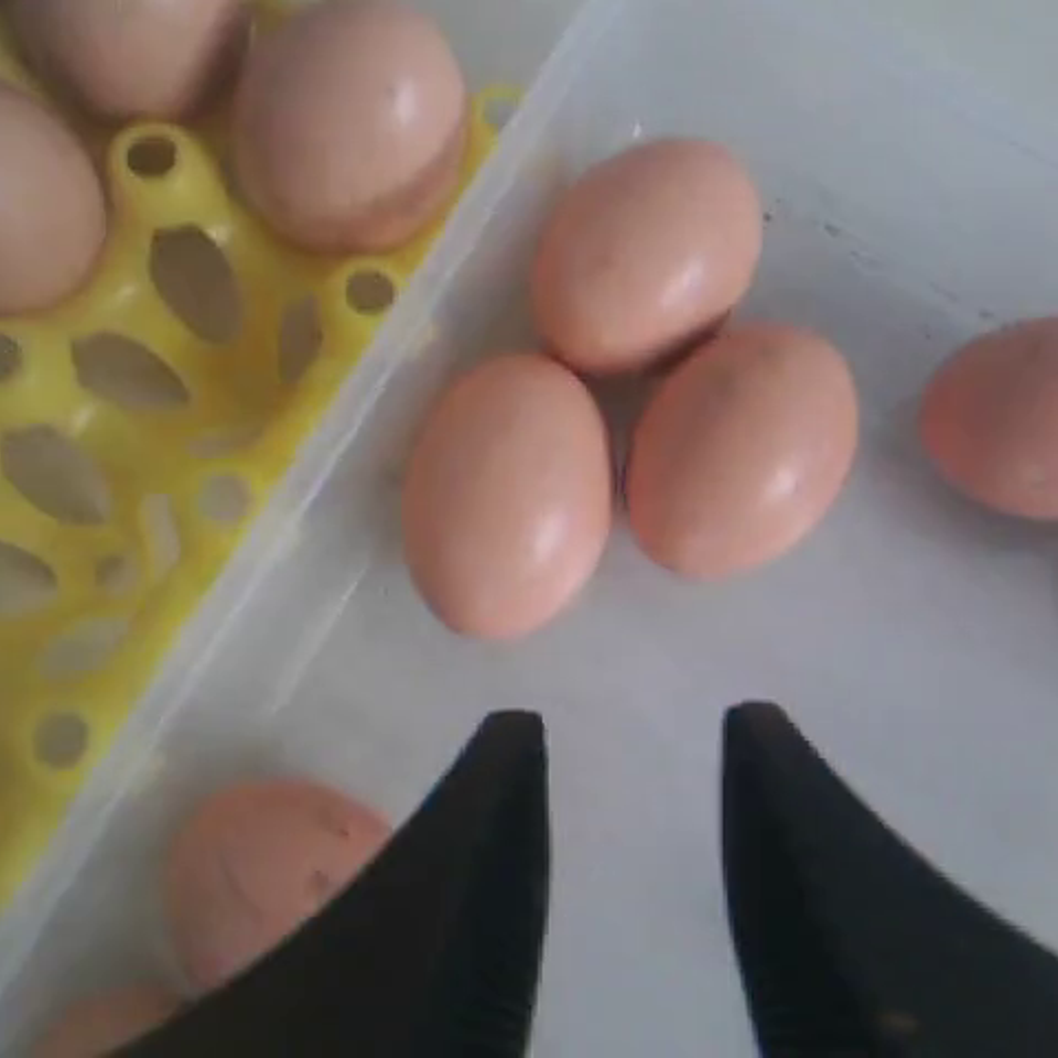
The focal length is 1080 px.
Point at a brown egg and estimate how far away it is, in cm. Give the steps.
Pixel: (649, 252)
Endpoints: (534, 309), (759, 196)
Span in the image = √((759 − 534)² + (309 − 196)²) = 252 px
Real span ≈ 5.4 cm
Depth = focal length × real span / span in the image = 1080 × 5.4 / 252 = 23.1 cm
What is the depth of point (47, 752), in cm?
20.2
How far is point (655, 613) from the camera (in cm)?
24.7
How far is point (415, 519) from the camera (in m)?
0.21
